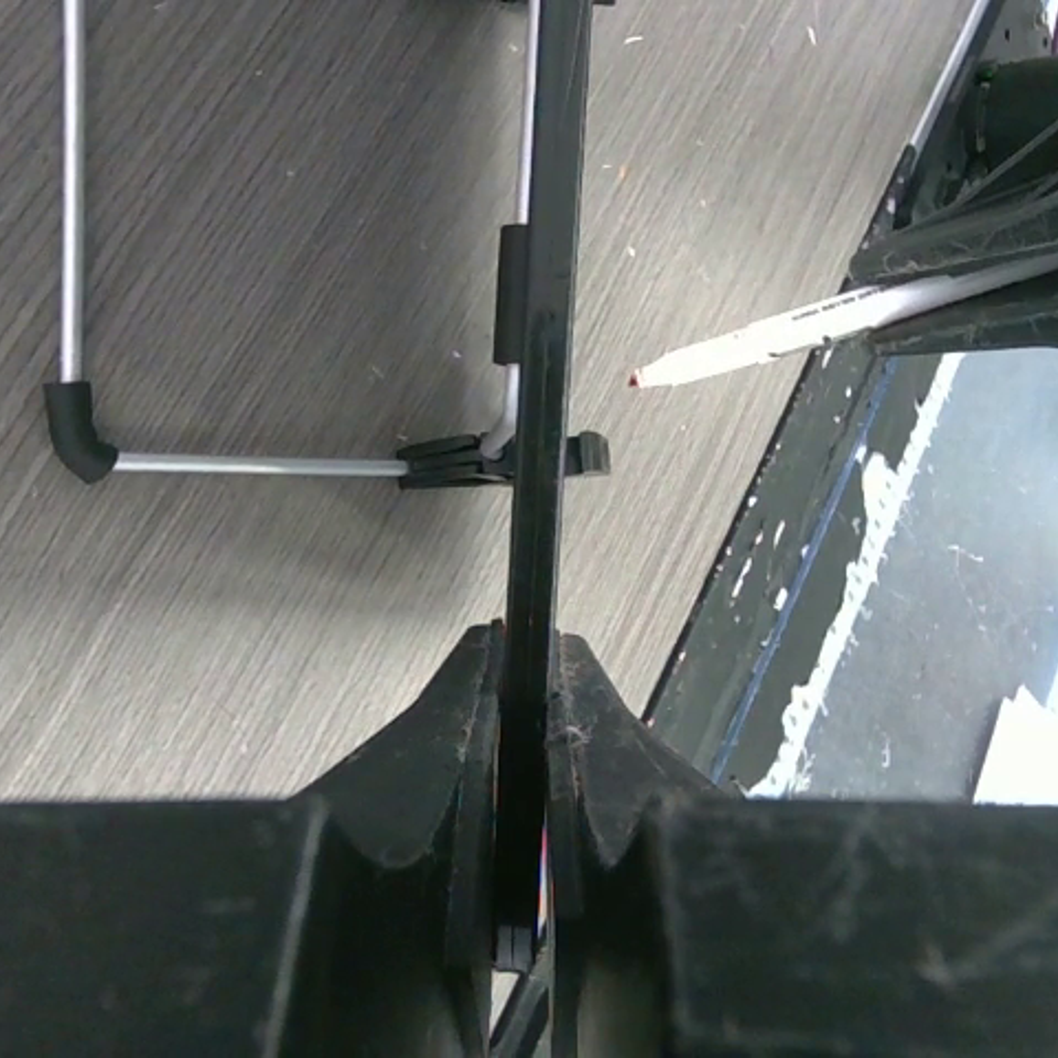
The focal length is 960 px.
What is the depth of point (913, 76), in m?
0.50
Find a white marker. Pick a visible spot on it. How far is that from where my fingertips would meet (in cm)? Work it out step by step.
Where the fingertips would meet: at (515, 649), depth ≈ 14.9 cm
White marker: at (768, 336), depth ≈ 22.7 cm
Ahead = object depth - fingertip depth = 22.7 - 14.9 = 7.8 cm
Right of the fingertips ≈ 5.9 cm
Down from the fingertips ≈ -6.5 cm
Distance = √(ahead² + right² + down²) = √(7.8² + 5.9² + (-6.5)²) = 11.7 cm
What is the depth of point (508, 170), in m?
0.32
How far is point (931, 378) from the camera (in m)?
0.55
